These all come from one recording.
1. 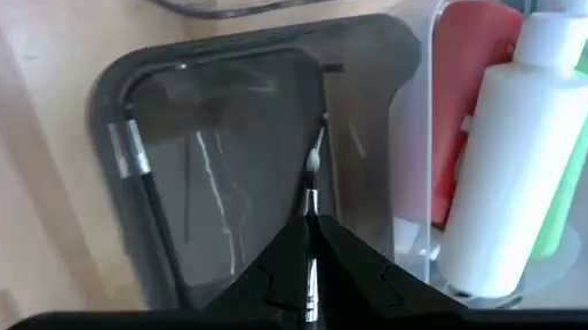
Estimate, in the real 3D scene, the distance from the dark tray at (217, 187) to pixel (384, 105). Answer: 111 mm.
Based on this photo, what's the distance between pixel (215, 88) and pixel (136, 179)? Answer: 70 mm.
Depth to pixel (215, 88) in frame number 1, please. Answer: 216 mm.
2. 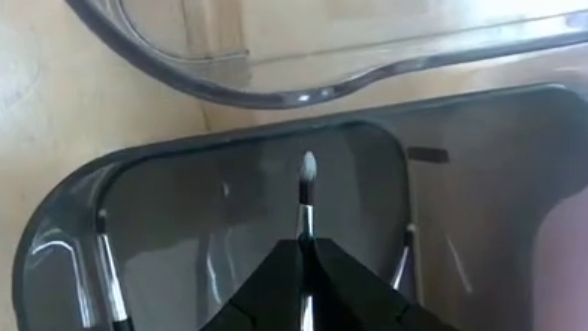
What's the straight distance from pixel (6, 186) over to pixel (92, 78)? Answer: 44 mm.
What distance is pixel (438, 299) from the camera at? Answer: 209 mm.
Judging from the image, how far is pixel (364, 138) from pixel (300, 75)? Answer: 36 mm.
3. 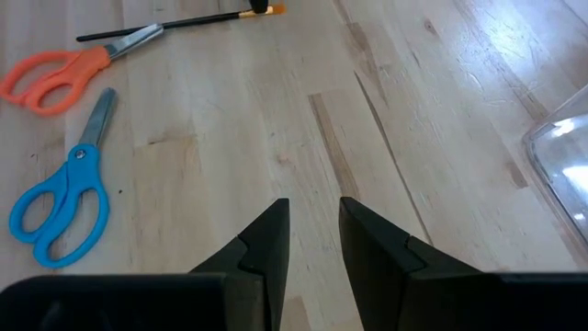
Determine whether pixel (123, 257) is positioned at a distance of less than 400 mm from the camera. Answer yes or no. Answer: Yes.
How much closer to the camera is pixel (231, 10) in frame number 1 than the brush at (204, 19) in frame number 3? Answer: 47 mm.
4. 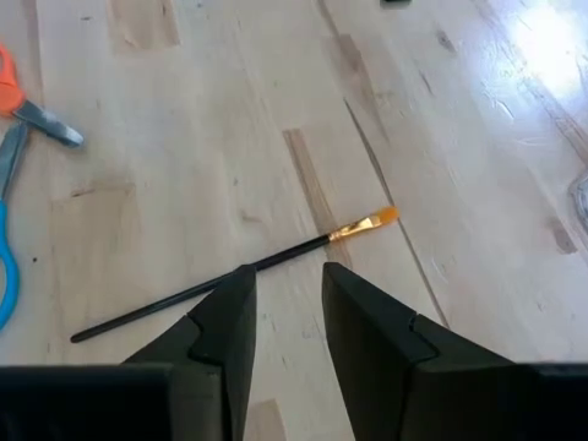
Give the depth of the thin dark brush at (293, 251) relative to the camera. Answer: 204 mm.
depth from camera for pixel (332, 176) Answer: 225 mm.
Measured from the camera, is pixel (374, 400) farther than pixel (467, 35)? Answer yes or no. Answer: No.
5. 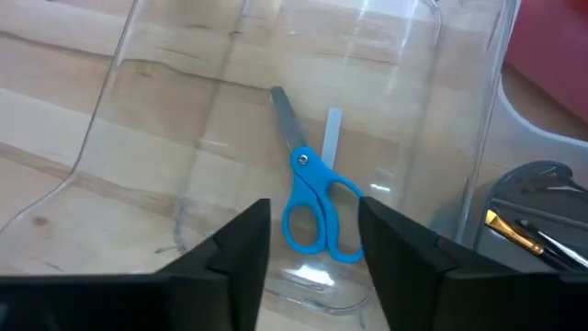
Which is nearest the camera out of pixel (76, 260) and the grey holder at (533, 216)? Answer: The grey holder at (533, 216).
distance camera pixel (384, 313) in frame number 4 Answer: 77 mm.
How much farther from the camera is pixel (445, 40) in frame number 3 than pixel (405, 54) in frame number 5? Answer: 52 mm.
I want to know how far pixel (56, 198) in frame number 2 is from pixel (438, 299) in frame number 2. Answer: 157 mm.
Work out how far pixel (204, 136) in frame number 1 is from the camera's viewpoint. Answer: 221 mm.
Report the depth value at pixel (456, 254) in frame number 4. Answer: 215 mm.
